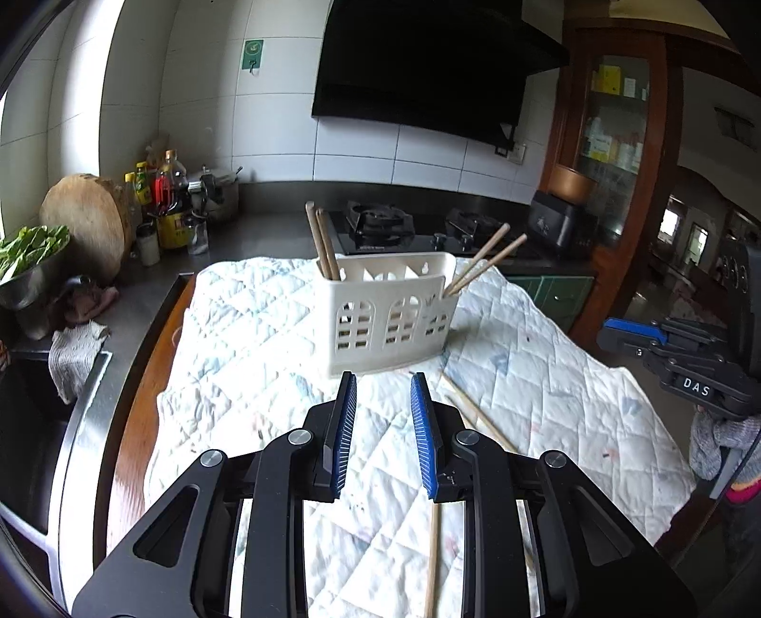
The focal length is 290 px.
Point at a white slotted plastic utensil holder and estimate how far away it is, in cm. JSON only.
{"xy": [387, 316], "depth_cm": 35.0}
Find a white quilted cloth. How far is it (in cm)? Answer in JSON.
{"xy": [248, 342], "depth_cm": 40.8}
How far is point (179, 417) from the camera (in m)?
0.269
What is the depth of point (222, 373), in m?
0.349
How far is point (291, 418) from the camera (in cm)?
31.2
